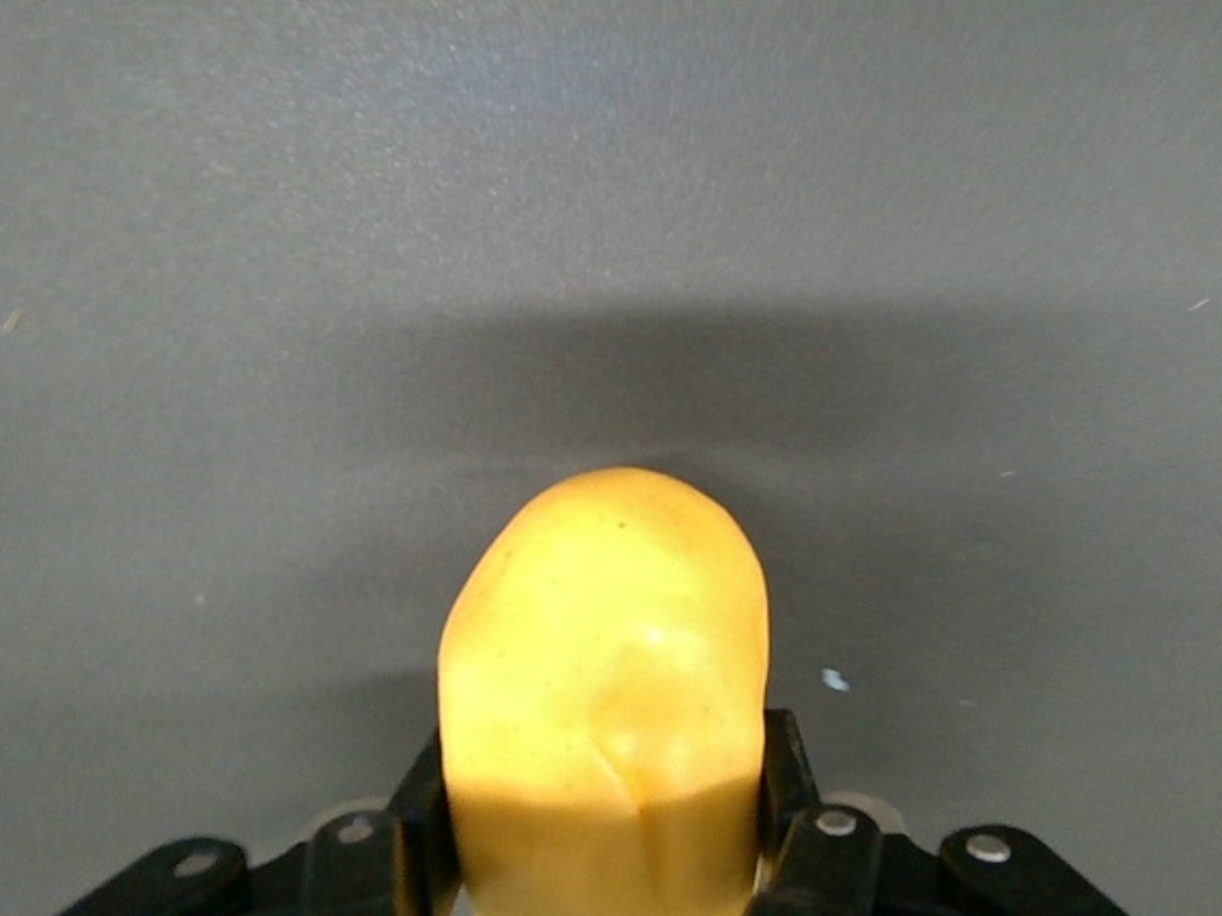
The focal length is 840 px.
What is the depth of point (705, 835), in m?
0.13
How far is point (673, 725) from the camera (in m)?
0.12
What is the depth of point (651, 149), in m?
0.16
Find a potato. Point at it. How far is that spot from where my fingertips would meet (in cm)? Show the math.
Where the fingertips would meet: pixel (620, 790), depth ≈ 16.4 cm
Potato: pixel (602, 664), depth ≈ 12.4 cm
Ahead = object depth − fingertip depth = 12.4 − 16.4 = -4.0 cm
Right of the fingertips ≈ 0.0 cm
Down from the fingertips ≈ -3.4 cm
Distance = √(ahead² + right² + down²) = √((-4.0)² + 0.0² + (-3.4)²) = 5.2 cm
